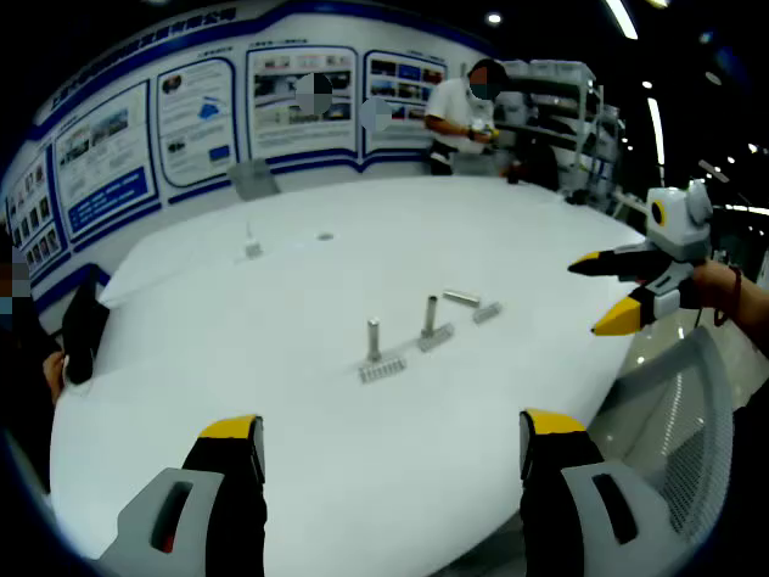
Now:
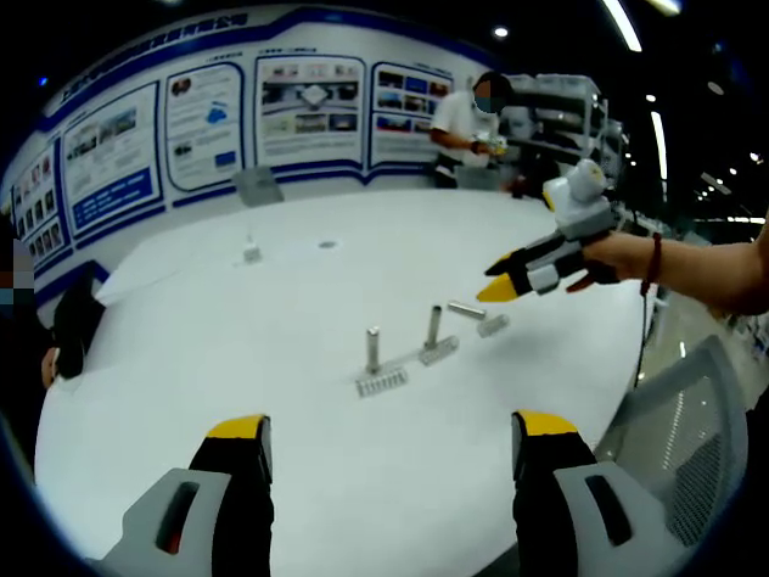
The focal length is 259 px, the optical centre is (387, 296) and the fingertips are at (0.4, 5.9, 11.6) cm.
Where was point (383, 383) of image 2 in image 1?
[384, 370]
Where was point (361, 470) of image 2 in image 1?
[366, 454]
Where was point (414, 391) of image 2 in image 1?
[413, 378]
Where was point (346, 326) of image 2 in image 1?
[345, 319]
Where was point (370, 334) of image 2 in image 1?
[371, 324]
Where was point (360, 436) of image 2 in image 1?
[364, 421]
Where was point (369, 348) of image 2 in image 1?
[370, 338]
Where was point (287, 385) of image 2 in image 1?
[292, 377]
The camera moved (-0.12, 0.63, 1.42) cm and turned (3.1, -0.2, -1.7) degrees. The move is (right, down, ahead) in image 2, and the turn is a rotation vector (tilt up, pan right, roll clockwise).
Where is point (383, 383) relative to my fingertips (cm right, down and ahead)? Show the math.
In image 1: (384, 370)
Lens distortion: small
Without the rotation = (384, 370) rotated by (-3.1, 0.2, 1.7) degrees = (382, 385)
Disparity in y = 385 − 383 = 2 px, too small to triangulate
Depth ≈ 26.1 cm
Right of the camera ≈ -0.4 cm
Down from the camera ≈ 9.2 cm
Offset = (right, down, depth) − fingertips = (-0.4, 9.2, 26.1) − (0.4, 5.9, 11.6) = (-0.8, 3.3, 14.5) cm
If I closed now, would that point be between the fingertips? no
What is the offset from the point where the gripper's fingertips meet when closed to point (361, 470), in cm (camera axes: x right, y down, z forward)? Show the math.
In image 1: (366, 454)
Lens distortion: too large to triangulate
Depth ≈ 18.0 cm
Right of the camera ≈ -2.1 cm
Down from the camera ≈ 14.6 cm
Offset = (right, down, depth) − fingertips = (-2.1, 14.6, 18.0) − (0.4, 5.9, 11.6) = (-2.5, 8.7, 6.4) cm
If I closed now, would that point be between the fingertips? no
